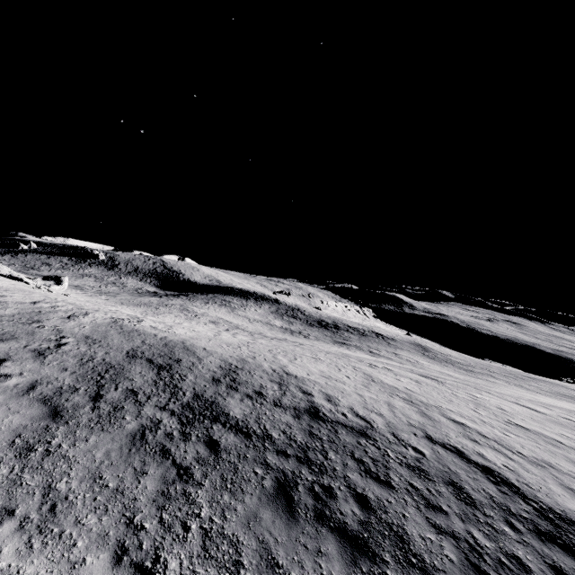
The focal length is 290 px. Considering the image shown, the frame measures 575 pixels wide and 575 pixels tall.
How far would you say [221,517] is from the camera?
600cm

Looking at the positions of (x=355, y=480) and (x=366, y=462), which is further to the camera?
(x=366, y=462)

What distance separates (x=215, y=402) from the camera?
10031 mm

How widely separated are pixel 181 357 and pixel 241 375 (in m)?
3.11

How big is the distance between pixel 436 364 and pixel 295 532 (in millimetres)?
50402

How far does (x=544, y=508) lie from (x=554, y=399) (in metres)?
40.4

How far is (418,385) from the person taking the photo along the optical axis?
57.4 feet

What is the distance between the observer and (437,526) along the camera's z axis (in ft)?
21.9

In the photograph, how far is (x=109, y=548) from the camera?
4988 millimetres

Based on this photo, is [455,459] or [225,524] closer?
[225,524]

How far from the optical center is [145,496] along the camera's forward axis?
6086 mm

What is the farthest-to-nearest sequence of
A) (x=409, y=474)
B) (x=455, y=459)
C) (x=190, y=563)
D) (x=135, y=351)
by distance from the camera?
(x=135, y=351) → (x=455, y=459) → (x=409, y=474) → (x=190, y=563)

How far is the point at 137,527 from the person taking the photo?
17.8ft

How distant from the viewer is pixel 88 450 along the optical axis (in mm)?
6930

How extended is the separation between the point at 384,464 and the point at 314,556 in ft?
12.3

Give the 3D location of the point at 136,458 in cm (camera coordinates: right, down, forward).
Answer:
(-369, 417, 700)

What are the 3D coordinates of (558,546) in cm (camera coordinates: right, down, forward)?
(634, 606, 673)

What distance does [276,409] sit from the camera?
34.0 ft

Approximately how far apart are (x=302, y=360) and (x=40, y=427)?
12.9m

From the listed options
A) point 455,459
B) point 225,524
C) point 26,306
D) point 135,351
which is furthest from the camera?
point 26,306

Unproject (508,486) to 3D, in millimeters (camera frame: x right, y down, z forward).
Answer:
(6581, 5938, 8578)

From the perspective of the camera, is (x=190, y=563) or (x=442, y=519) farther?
(x=442, y=519)

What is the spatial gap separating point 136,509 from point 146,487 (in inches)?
21.7
